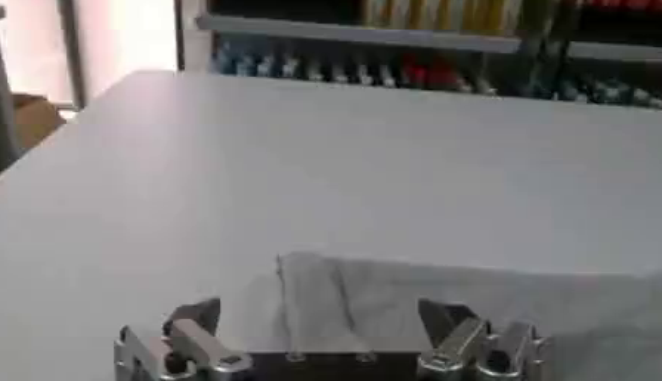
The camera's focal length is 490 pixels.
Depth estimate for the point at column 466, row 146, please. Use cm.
52 cm.

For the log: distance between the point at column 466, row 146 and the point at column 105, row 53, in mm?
1891 mm

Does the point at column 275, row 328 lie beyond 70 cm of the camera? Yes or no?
no

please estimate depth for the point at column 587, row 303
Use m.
Approximately 0.32 m.

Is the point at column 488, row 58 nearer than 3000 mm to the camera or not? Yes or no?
yes

